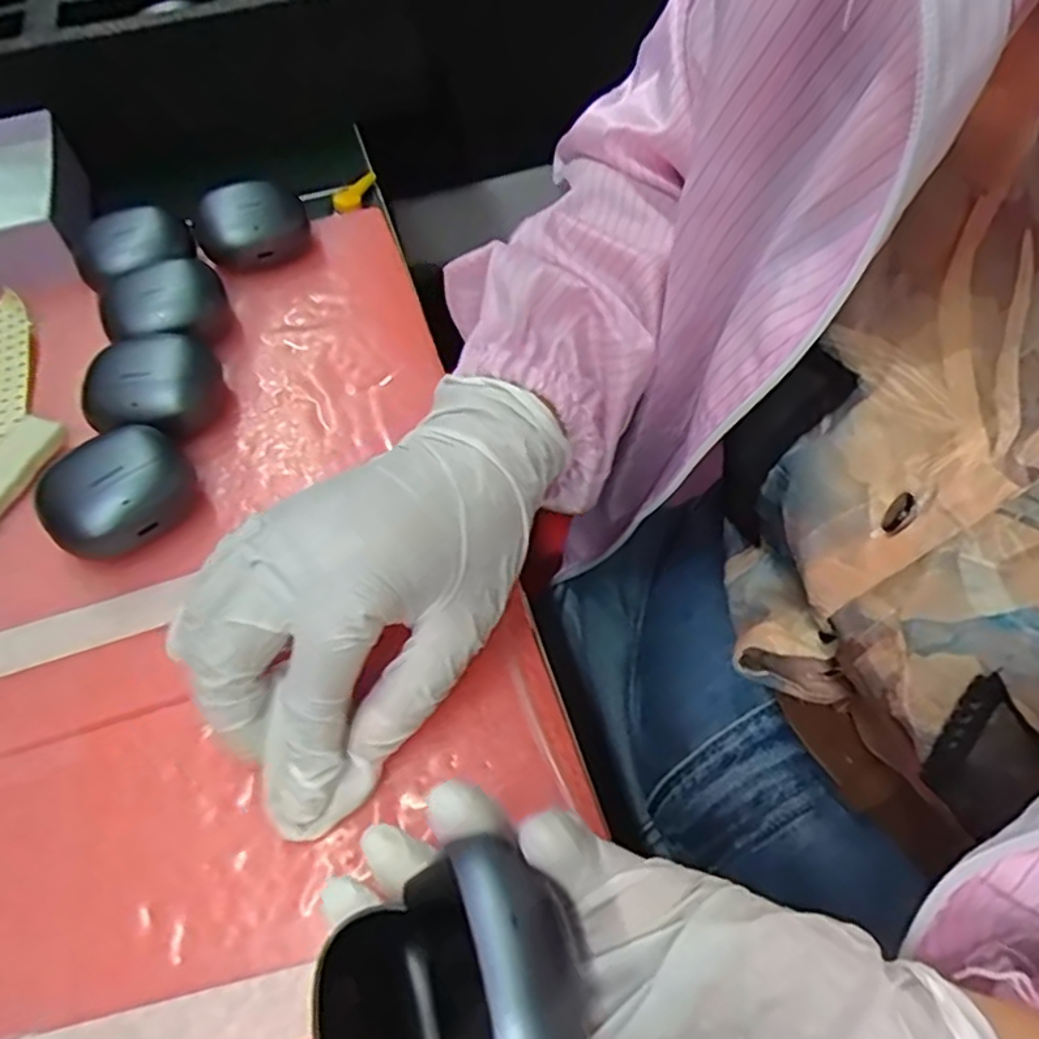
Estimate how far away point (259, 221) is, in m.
0.372
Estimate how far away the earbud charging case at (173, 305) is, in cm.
35.5
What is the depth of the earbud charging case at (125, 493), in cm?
29.6
